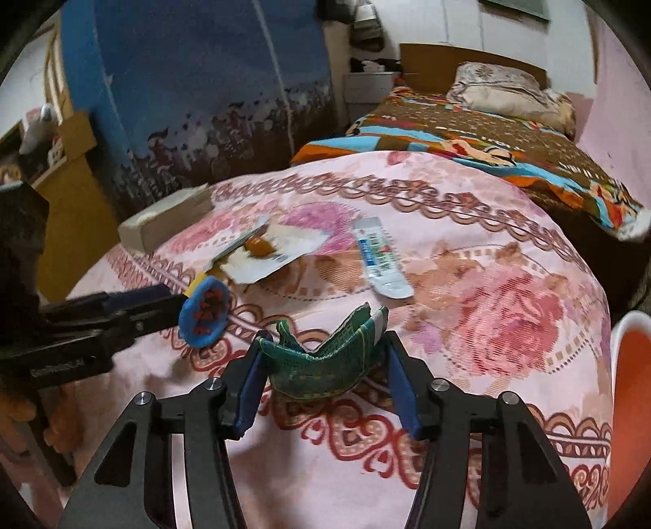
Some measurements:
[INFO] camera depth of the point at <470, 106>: 1214 mm.
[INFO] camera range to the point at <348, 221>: 196 mm.
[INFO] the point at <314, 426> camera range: 95 mm.
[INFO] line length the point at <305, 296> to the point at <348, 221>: 77 mm.
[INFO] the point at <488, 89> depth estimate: 1129 mm.
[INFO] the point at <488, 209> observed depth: 173 mm.
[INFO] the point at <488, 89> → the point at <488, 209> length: 1894 mm.
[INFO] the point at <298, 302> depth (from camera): 150 mm.
